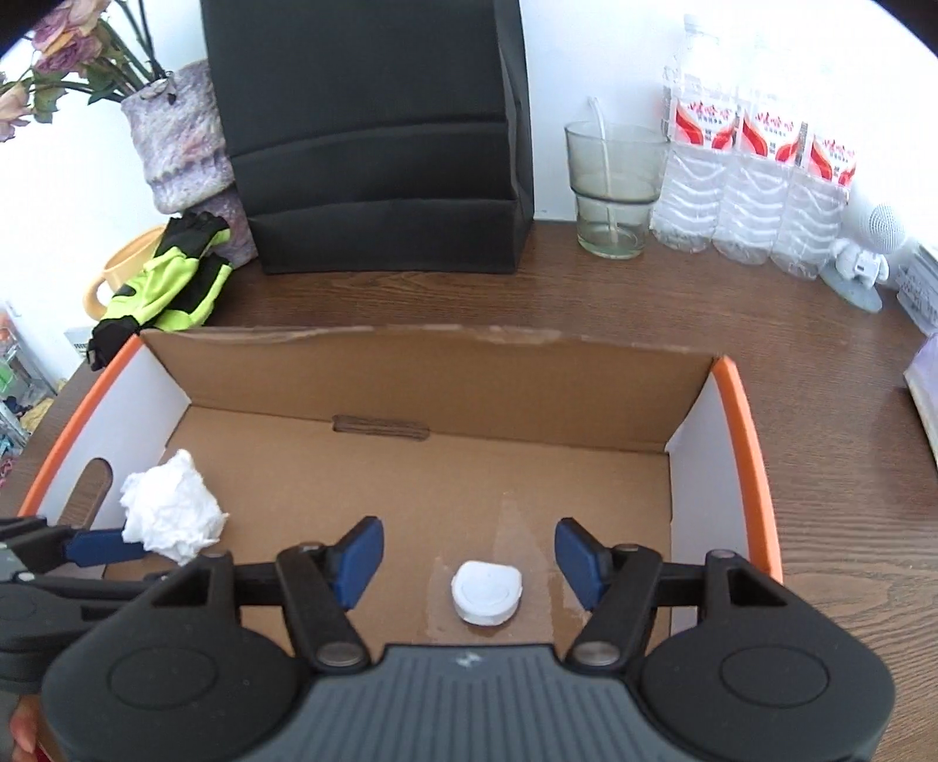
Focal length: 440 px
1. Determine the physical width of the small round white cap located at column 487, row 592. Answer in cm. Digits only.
3
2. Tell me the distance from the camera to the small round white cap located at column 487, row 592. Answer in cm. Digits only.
16
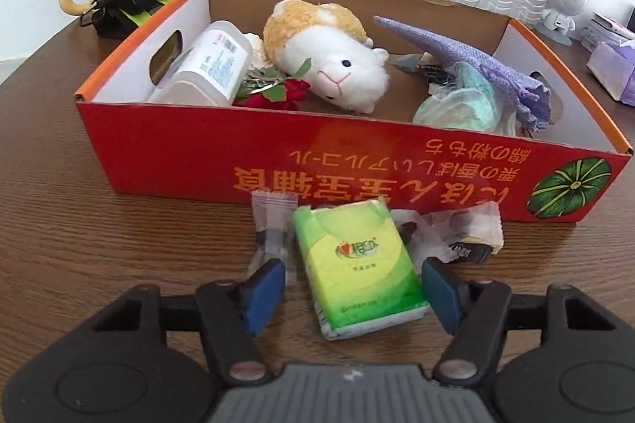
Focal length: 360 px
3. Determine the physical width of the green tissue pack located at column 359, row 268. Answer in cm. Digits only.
5
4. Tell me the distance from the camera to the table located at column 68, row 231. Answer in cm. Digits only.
16
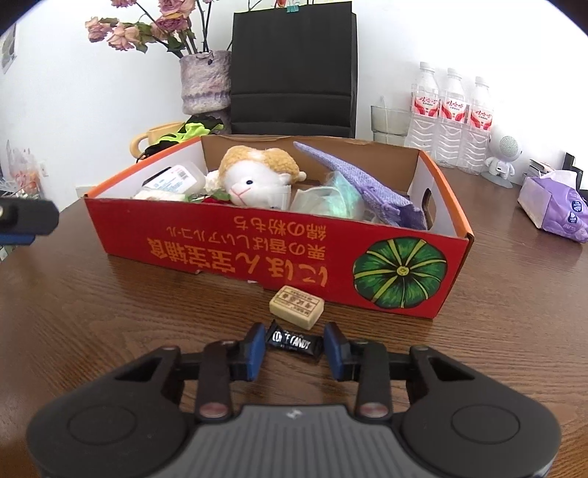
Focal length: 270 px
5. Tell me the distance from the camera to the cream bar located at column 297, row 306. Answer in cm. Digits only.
18
